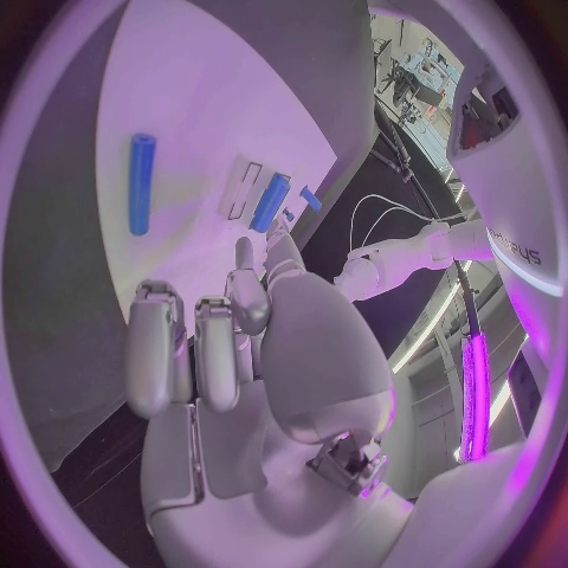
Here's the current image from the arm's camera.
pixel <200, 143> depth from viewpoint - 8.6 centimeters
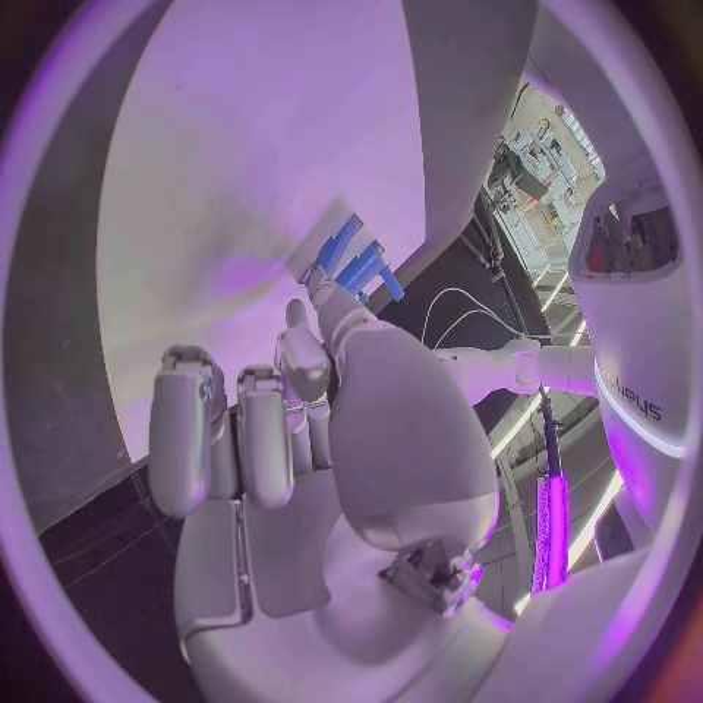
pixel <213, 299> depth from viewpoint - 9.4 centimeters
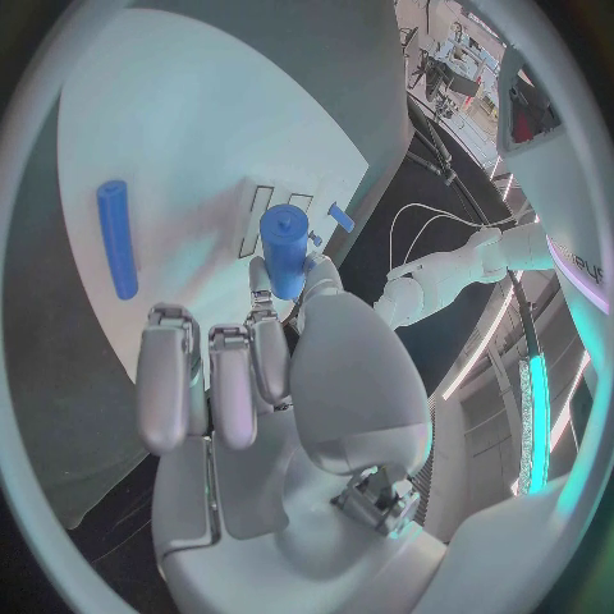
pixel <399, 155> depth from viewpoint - 42.3 centimeters
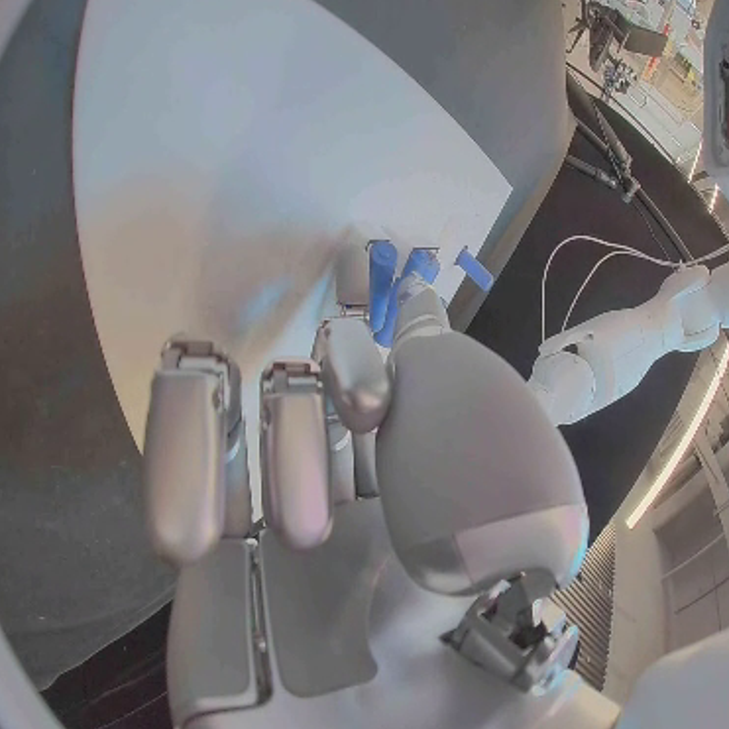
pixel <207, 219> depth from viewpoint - 7.4 centimeters
